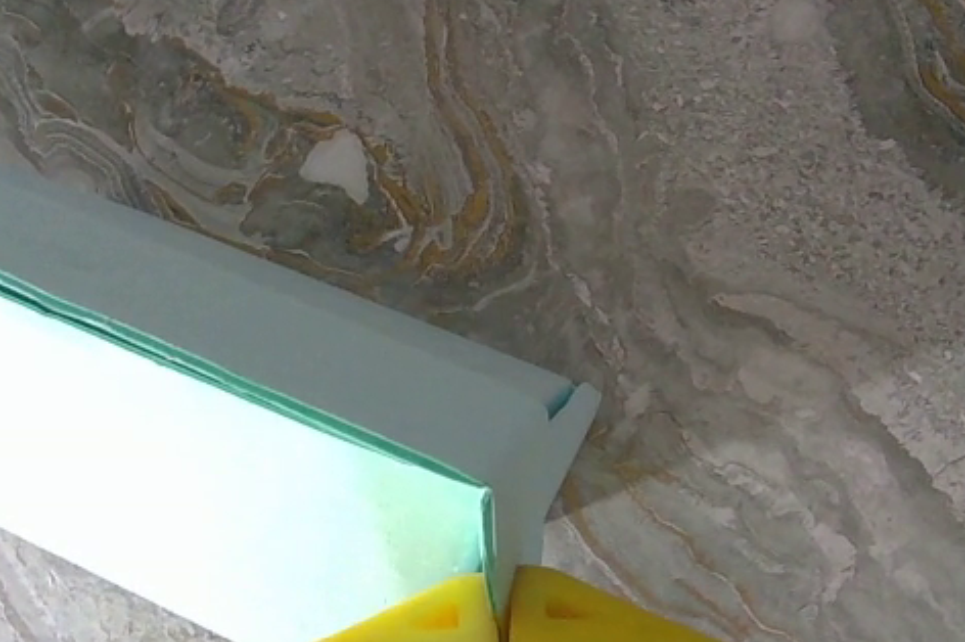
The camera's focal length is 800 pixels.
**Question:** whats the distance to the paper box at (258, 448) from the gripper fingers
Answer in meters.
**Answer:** The paper box at (258, 448) is 0.035 meters away.

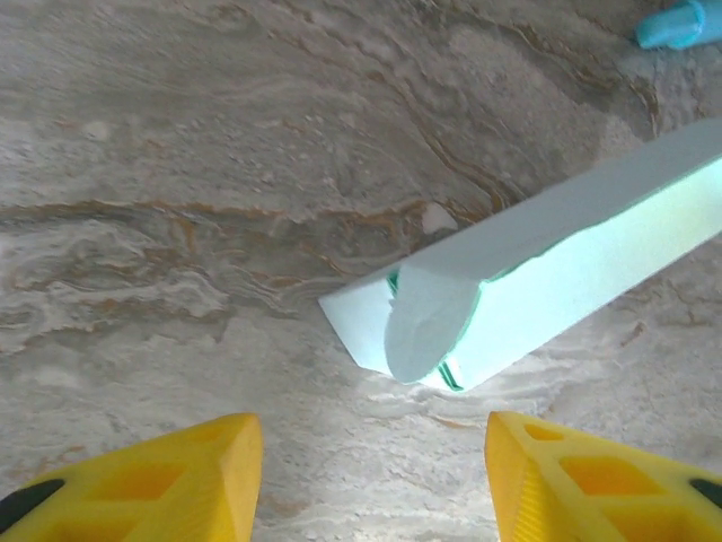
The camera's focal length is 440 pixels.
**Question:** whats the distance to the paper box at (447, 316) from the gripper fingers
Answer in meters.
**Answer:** The paper box at (447, 316) is 0.034 meters away.

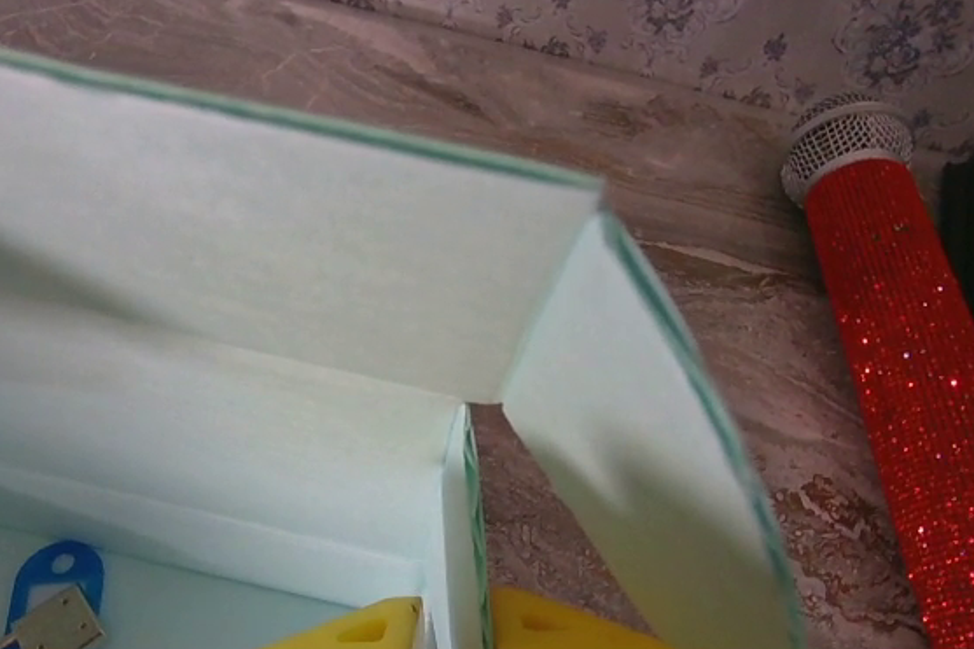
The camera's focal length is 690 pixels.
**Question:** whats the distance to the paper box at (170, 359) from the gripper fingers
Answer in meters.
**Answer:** The paper box at (170, 359) is 0.057 meters away.

